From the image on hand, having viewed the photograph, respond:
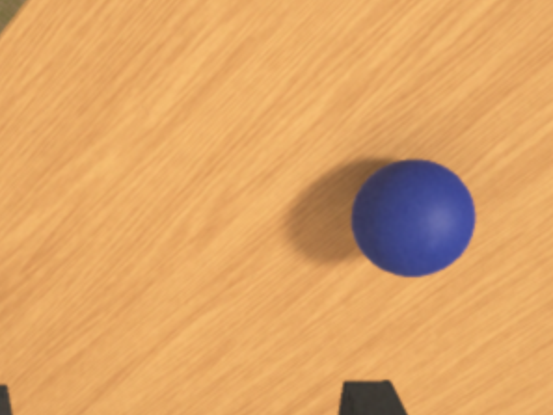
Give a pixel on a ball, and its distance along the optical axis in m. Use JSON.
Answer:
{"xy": [412, 218], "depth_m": 0.383}

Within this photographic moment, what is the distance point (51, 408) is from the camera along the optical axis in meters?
0.507

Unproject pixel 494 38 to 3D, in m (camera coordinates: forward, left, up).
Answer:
(0.406, -0.118, 0.093)

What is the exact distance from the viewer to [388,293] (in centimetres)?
48.7

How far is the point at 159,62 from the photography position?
387mm

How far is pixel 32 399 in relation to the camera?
501mm

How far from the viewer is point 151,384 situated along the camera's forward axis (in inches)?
19.91

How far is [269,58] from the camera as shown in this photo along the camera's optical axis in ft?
1.295

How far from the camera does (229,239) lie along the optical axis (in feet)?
1.477

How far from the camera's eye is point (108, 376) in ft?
1.632
